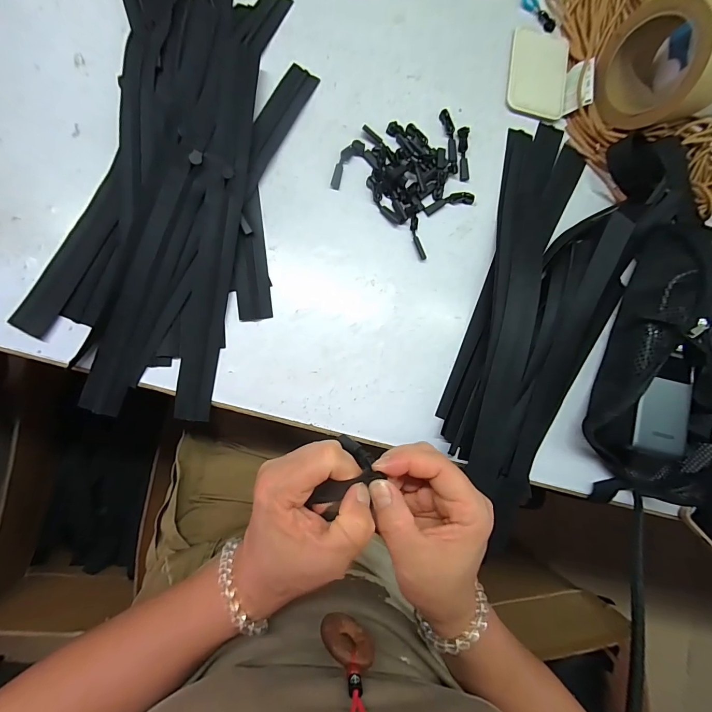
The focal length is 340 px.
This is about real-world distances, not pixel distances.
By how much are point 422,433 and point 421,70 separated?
0.391 m

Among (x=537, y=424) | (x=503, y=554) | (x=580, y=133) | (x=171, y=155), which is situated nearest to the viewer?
(x=171, y=155)

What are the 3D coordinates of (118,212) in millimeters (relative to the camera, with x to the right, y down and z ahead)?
(-208, -126, 302)

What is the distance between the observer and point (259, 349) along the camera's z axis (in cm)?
32.3

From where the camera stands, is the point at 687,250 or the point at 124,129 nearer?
the point at 124,129

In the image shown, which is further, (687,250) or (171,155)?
(687,250)

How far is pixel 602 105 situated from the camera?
38.1cm

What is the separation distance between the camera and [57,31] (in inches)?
12.48

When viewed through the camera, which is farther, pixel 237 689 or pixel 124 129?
pixel 124 129

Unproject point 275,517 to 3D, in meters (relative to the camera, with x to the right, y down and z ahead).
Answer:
(-0.048, 0.097, 0.206)

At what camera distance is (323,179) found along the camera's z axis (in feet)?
1.131

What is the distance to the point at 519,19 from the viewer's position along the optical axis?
15.51 inches

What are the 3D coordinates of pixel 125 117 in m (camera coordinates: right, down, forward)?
(-0.202, -0.208, 0.300)

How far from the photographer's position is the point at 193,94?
301 mm

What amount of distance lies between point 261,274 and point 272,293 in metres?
0.020

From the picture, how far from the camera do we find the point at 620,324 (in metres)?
0.371

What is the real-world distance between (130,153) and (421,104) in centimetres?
29.1

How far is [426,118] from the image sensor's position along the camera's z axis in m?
0.367

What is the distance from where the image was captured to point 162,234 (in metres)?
0.297

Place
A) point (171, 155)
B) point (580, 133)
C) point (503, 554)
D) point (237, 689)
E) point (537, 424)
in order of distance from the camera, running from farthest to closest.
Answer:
1. point (503, 554)
2. point (580, 133)
3. point (537, 424)
4. point (171, 155)
5. point (237, 689)

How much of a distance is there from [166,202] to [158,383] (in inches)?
6.17

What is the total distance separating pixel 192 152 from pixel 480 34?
348 millimetres

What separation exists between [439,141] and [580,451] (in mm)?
362
